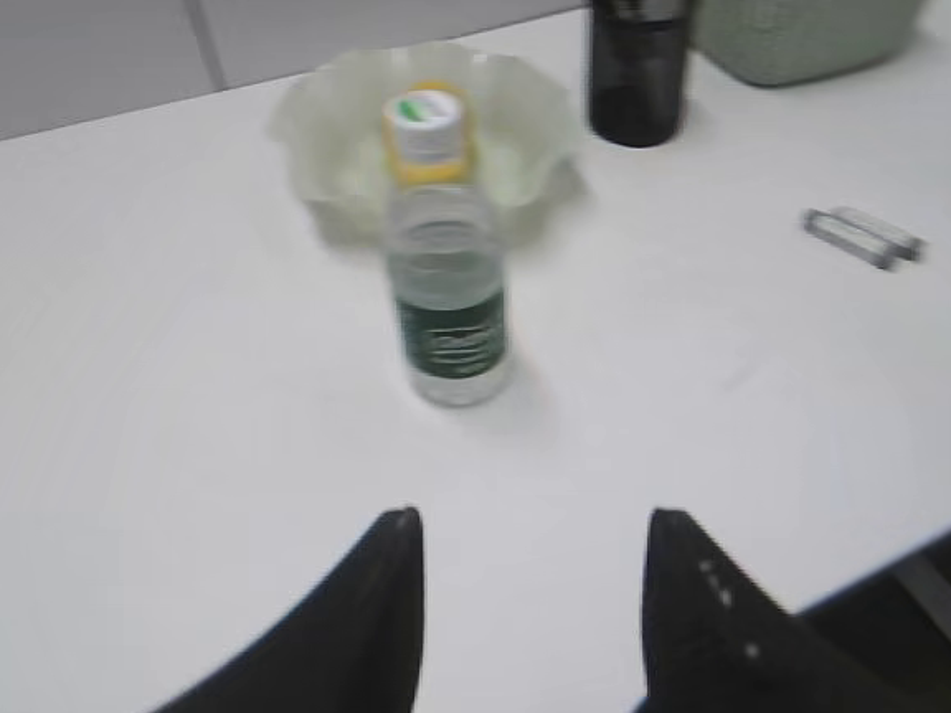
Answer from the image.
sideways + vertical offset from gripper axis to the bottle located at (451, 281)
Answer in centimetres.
Left: 3.3 centimetres, down: 3.0 centimetres

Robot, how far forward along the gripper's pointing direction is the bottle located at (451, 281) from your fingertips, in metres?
0.266 metres

